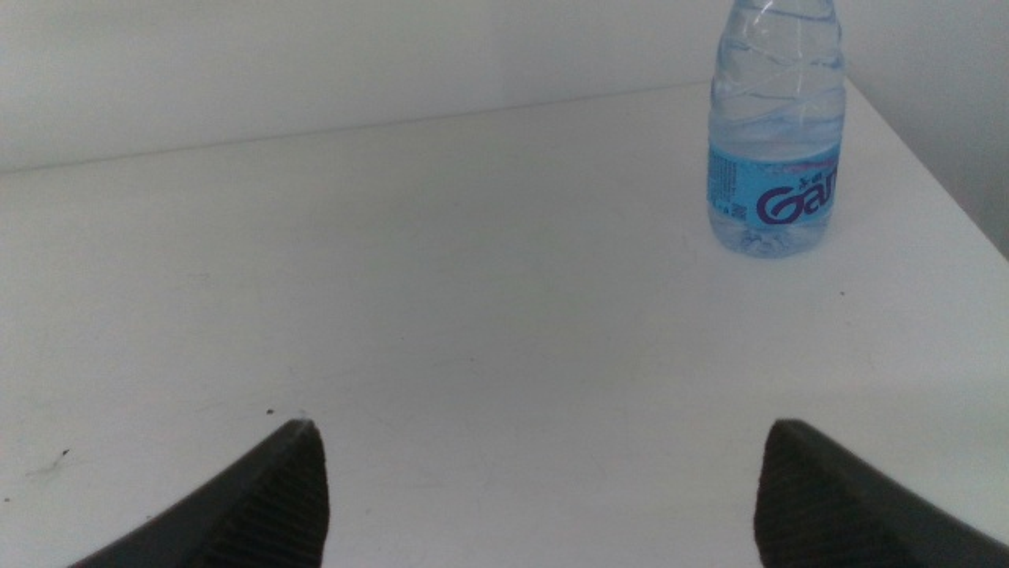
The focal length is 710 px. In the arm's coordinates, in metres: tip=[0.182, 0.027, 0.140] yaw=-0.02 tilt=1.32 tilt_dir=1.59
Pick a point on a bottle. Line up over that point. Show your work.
Bottle: at (776, 119)
Where the gripper would land: below the image
Offset right in the image ≈ 0.115 m
Offset up in the image ≈ 0.246 m
Image right, in the arm's axes = (cos(yaw), sin(yaw)) = (cos(-0.02), sin(-0.02)) = (1.000, -0.020)
Image up, in the arm's axes = (-sin(yaw), cos(yaw)) = (0.020, 1.000)
Move = offset right * image right + offset up * image up = 0.115 * (1.000, -0.020) + 0.246 * (0.020, 1.000) = (0.120, 0.244) m
Goal = tip + move = (0.182, 0.027) + (0.120, 0.244) = (0.302, 0.271) m
Distance to move = sqrt(0.120^2 + 0.244^2) = 0.272 m
Already lined up (within 0.02 m)? 0.272 >= 0.02, so no
